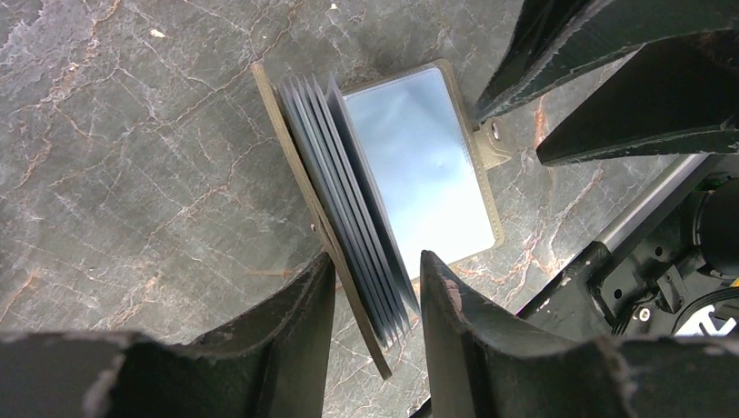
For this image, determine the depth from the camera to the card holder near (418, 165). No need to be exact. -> It's 20 cm away.
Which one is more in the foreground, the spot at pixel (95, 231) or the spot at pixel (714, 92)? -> It looks like the spot at pixel (714, 92) is nearer.
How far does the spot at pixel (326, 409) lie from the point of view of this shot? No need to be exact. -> Approximately 20 cm.
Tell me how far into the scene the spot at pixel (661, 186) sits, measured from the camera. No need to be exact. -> 25 cm, roughly.
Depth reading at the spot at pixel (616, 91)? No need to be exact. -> That's 15 cm.
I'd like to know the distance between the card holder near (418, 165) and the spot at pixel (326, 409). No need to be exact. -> They're about 13 cm apart.
